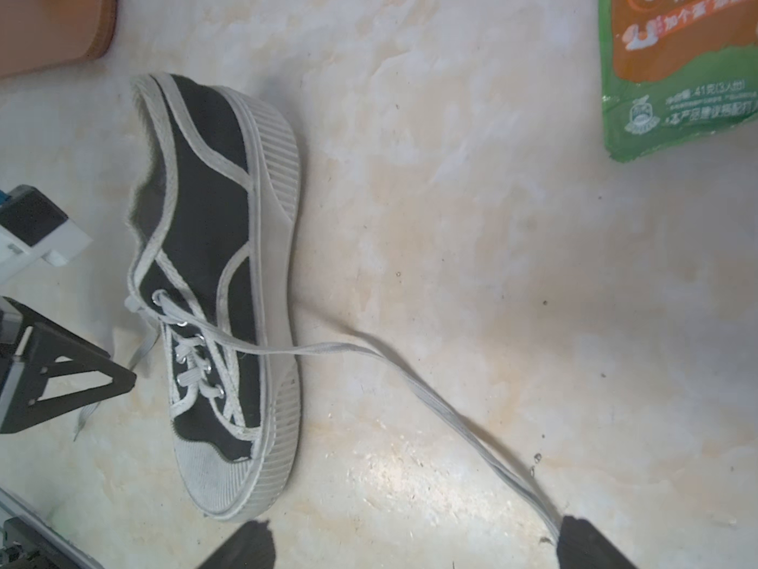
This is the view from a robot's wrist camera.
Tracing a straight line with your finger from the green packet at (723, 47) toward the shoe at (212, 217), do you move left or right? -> left
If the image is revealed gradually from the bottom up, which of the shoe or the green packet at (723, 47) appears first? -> the shoe
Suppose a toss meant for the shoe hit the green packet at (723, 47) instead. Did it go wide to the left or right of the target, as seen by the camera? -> right
